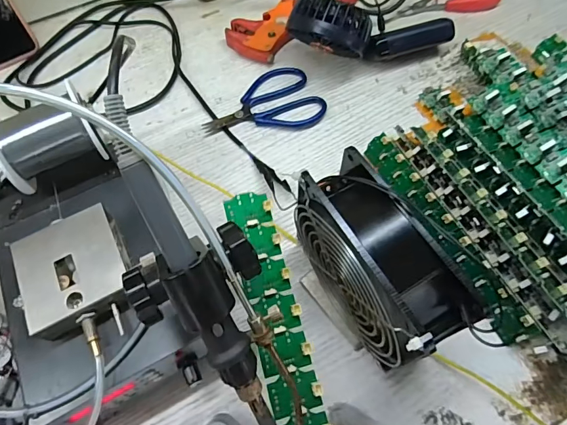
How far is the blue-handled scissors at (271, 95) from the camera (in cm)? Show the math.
Edge pixels: (204, 123), (323, 117)
Real size across the line of sight ≈ 12.9 cm
Apparent size = √((323 − 204)² + (123 − 117)²) = 119 px
Focal length ≈ 410 px
Distance from the camera = focal length × real size ÷ apparent size = 410 × 12.9 ÷ 119 = 44.4 cm
